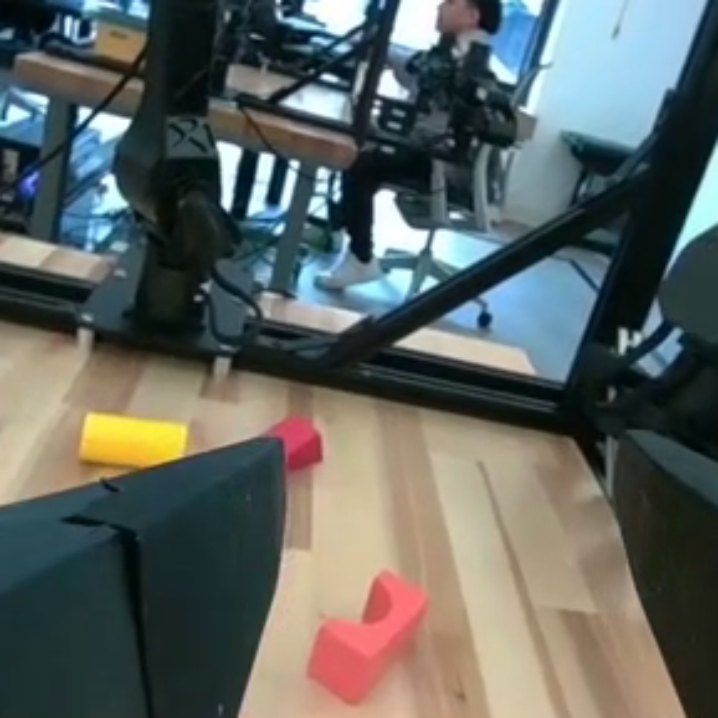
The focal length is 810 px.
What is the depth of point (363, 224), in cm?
347.2
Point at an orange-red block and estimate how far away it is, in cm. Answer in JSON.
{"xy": [368, 632], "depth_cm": 38.0}
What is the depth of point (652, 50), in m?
4.573
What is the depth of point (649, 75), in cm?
461.7
